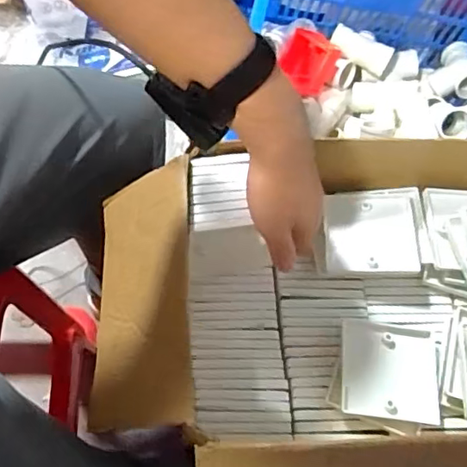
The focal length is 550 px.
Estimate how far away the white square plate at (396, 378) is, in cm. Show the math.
Edges: (390, 325), (390, 420)
Real size ~ 8.5 cm
Apparent size = 420 - 325 = 95 px
Depth = focal length * real size / apparent size = 550 * 8.5 / 95 = 49.2 cm
